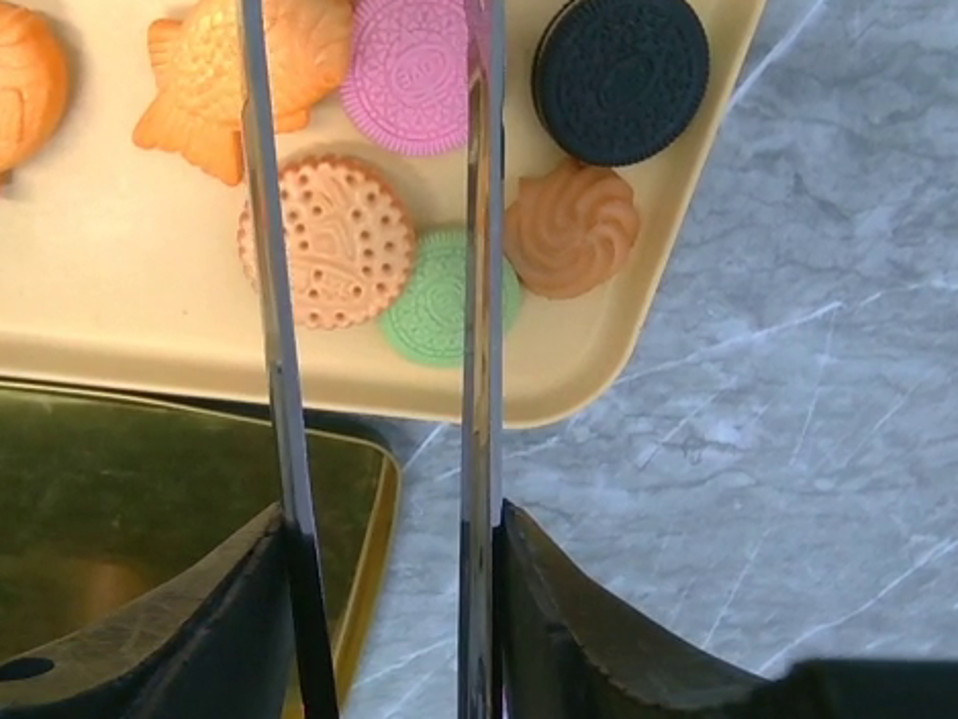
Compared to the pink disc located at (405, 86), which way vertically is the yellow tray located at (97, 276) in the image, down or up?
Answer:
down
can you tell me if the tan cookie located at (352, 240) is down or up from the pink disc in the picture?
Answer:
down
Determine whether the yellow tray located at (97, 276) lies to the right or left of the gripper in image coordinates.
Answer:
left
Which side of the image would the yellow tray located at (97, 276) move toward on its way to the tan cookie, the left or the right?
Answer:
right
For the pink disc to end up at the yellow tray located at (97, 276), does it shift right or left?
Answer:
left
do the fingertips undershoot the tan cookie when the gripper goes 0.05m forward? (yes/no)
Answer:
yes
